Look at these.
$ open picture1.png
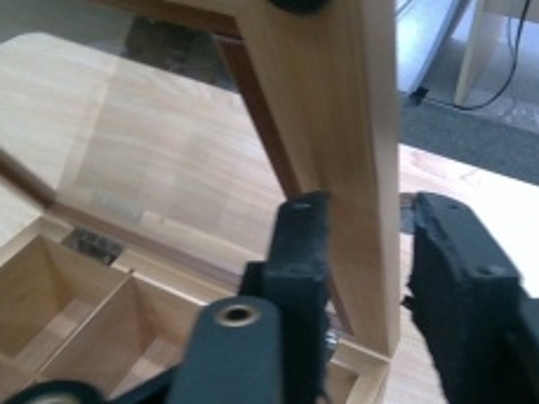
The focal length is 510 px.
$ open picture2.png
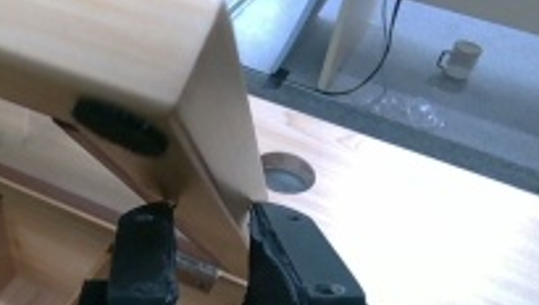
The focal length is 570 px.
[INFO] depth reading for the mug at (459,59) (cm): 200.2
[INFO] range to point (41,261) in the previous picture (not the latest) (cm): 32.9
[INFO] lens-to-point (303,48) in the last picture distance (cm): 200.7
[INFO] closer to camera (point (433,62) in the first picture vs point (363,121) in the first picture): point (363,121) in the first picture
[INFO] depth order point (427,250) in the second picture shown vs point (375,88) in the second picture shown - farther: point (375,88) in the second picture shown
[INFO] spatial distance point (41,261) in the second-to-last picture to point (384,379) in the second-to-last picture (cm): 21.8
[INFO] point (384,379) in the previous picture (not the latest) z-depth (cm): 24.0
